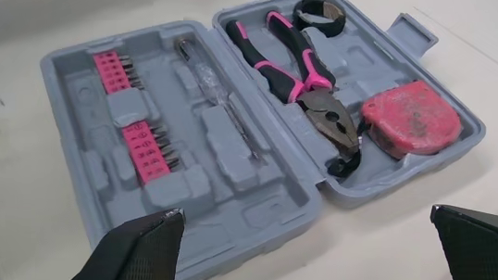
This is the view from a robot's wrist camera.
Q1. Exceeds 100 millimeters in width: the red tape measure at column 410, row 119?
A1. No.

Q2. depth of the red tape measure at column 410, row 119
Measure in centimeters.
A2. About 24.0 centimeters.

